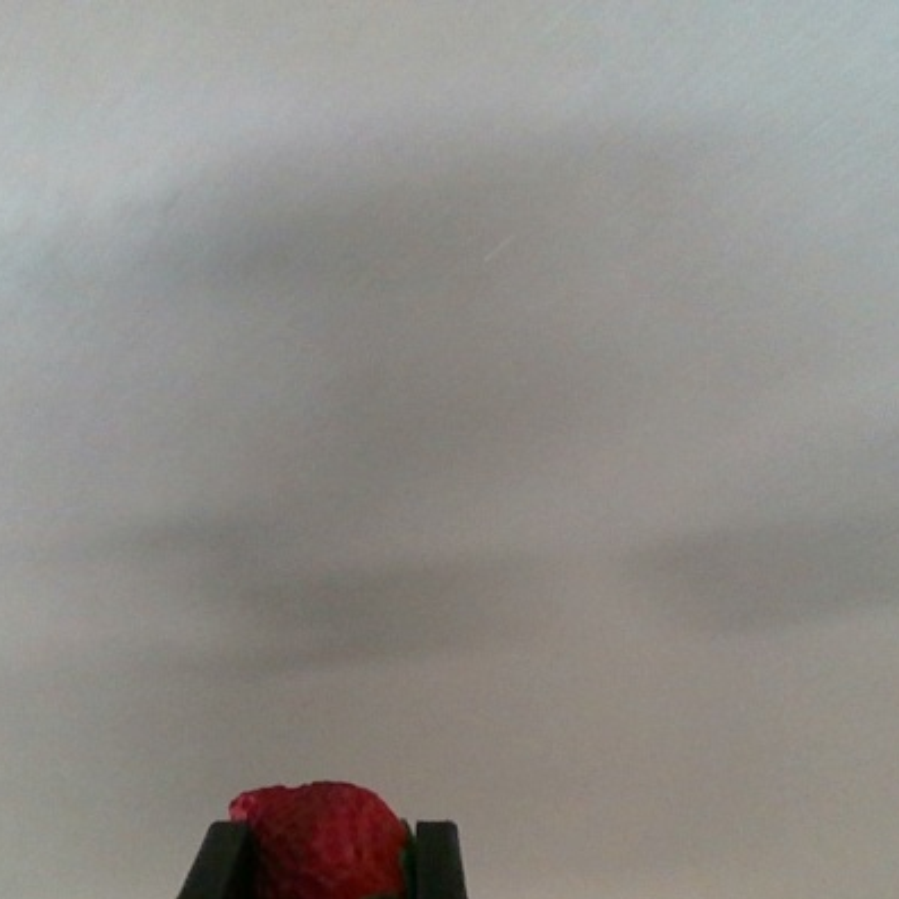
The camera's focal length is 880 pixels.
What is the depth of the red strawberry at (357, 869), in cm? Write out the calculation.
Actual size ≈ 2.6 cm
Opposite edges: (259, 895), (411, 856)
Size in pixels = sqrt((411 - 259)^2 + (895 - 856)^2) = 157 px
Distance = focal length * actual size / size in pixels = 880 * 2.6 / 157 = 14.6 cm
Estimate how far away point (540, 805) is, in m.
0.300
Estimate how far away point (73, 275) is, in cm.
25.1
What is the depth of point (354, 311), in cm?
23.7
